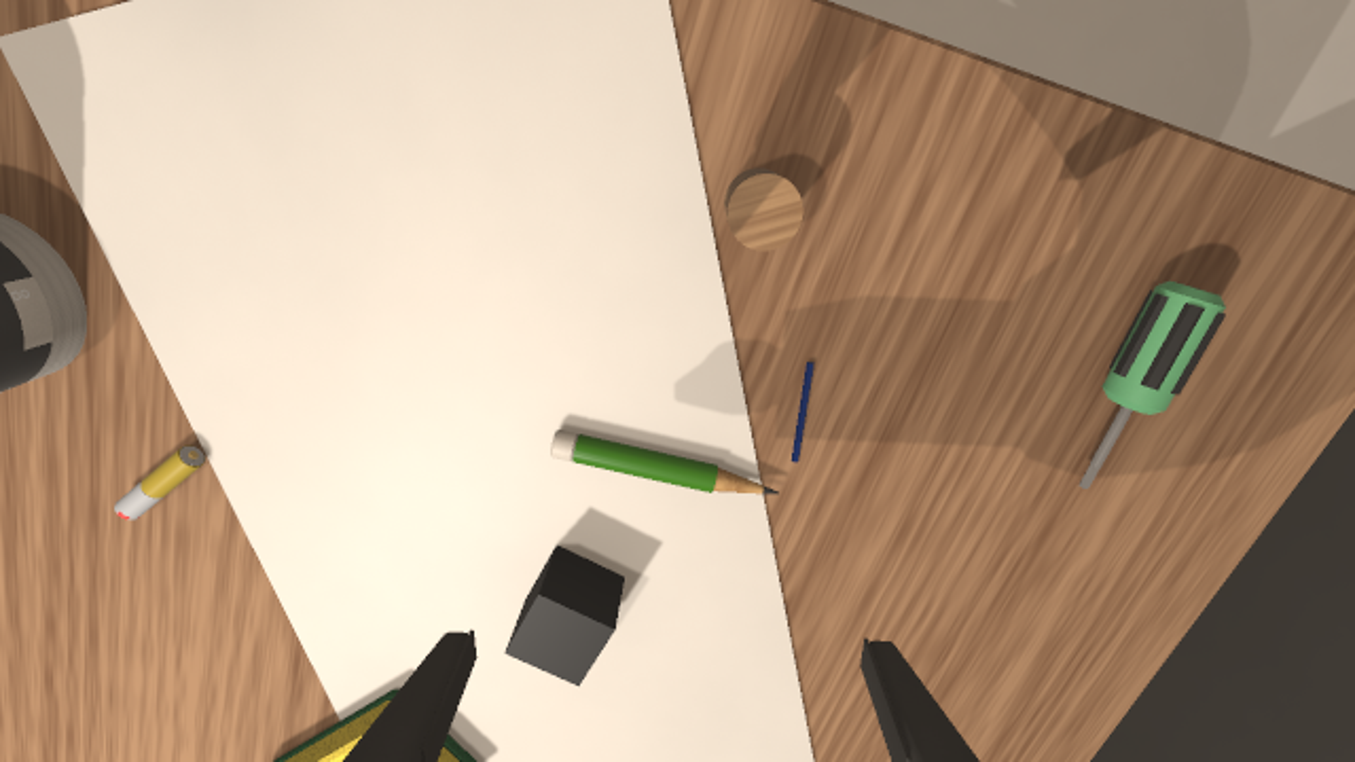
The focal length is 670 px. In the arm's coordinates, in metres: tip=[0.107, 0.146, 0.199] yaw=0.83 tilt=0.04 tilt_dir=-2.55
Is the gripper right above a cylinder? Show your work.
Cylinder: pixel (763, 210)
Where the gripper would land: (685, 414)
Gap right in the picture ≈ 0.023 m
Gap up in the picture ≈ 0.083 m
Picture right, in the arm's axes = (cos(yaw), sin(yaw)) = (cos(0.83), sin(0.83)) = (0.675, 0.738)
Picture up, in the arm's axes = (-sin(yaw), cos(yaw)) = (-0.738, 0.675)
Move = gap right × picture right + gap up × picture up = 0.023 × (0.675, 0.738) + 0.083 × (-0.738, 0.675) = (-0.046, 0.073) m
Goal = tip + move = (0.107, 0.146) + (-0.046, 0.073) = (0.061, 0.219) m
Distance to move = √((-0.046)² + 0.073²) = 0.086 m
Lined up (within 0.02 m)? 0.086 ≥ 0.02, so no
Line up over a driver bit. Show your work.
Driver bit: pixel (803, 411)
Where the gripper would land: (685, 414)
Gap right in the picture ≈ 0.046 m
Gap up in the picture ≈ 0.003 m
Picture right, in the arm's axes = (cos(yaw), sin(yaw)) = (cos(0.83), sin(0.83)) = (0.675, 0.738)
Picture up, in the arm's axes = (-sin(yaw), cos(yaw)) = (-0.738, 0.675)
Move = gap right × picture right + gap up × picture up = 0.046 × (0.675, 0.738) + 0.003 × (-0.738, 0.675) = (0.029, 0.036) m
Goal = tip + move = (0.107, 0.146) + (0.029, 0.036) = (0.136, 0.182) m
Distance to move = √(0.029² + 0.036²) = 0.046 m
Lined up before the move (within 0.02 m)? 0.046 ≥ 0.02, so no
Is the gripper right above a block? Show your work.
Block: pixel (568, 617)
Where the gripper would land: (685, 414)
Gap right in the picture ≈ -0.044 m
Gap up in the picture ≈ -0.074 m
Picture right, in the arm's axes = (cos(yaw), sin(yaw)) = (cos(0.83), sin(0.83)) = (0.675, 0.738)
Picture up, in the arm's axes = (-sin(yaw), cos(yaw)) = (-0.738, 0.675)
Move = gap right × picture right + gap up × picture up = -0.044 × (0.675, 0.738) + (-0.074) × (-0.738, 0.675) = (0.025, -0.082) m
Goal = tip + move = (0.107, 0.146) + (0.025, -0.082) = (0.132, 0.064) m
Distance to move = √(0.025² + (-0.082)²) = 0.086 m
Lined up (within 0.02 m)? 0.086 ≥ 0.02, so no
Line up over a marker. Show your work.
Marker: pixel (651, 464)
Where the gripper would land: (685, 414)
Gap right in the picture ≈ -0.013 m
Gap up in the picture ≈ -0.017 m
Picture right, in the arm's axes = (cos(yaw), sin(yaw)) = (cos(0.83), sin(0.83)) = (0.675, 0.738)
Picture up, in the arm's axes = (-sin(yaw), cos(yaw)) = (-0.738, 0.675)
Move = gap right × picture right + gap up × picture up = -0.013 × (0.675, 0.738) + (-0.017) × (-0.738, 0.675) = (0.004, -0.021) m
Goal = tip + move = (0.107, 0.146) + (0.004, -0.021) = (0.111, 0.125) m
Distance to move = √(0.004² + (-0.021)²) = 0.021 m
Lined up before the move (within 0.02 m)? 0.021 ≥ 0.02, so no
